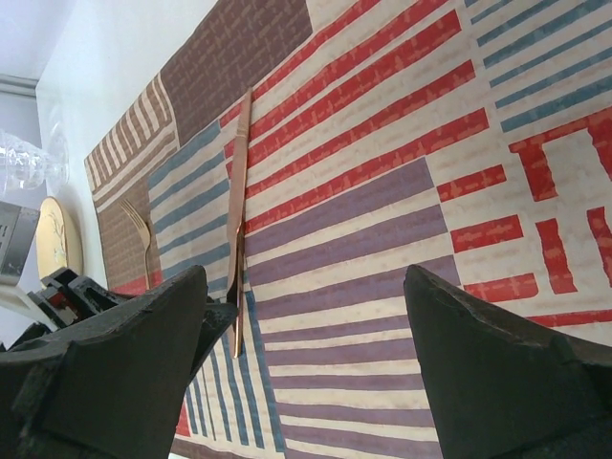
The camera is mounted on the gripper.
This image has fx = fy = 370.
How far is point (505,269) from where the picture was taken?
0.171 metres
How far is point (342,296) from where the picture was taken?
0.237 metres
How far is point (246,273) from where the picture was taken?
0.304 metres
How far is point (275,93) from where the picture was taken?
0.268 metres
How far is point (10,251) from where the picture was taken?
0.198 metres
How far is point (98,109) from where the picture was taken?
0.510 metres
